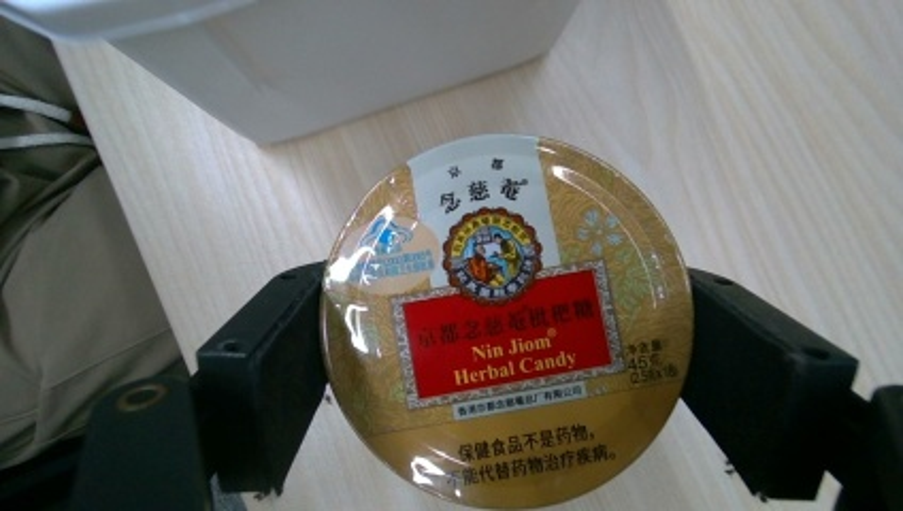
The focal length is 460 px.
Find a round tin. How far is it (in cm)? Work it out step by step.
Location: (510, 303)
Opposite edges: (322, 320), (691, 320)
Apparent size = 691 - 322 = 369 px
True size ≈ 6.6 cm
Depth = focal length × true size / apparent size = 460 × 6.6 / 369 = 8.2 cm
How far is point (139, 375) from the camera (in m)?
0.285
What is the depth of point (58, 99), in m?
0.313
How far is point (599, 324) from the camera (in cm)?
8.2
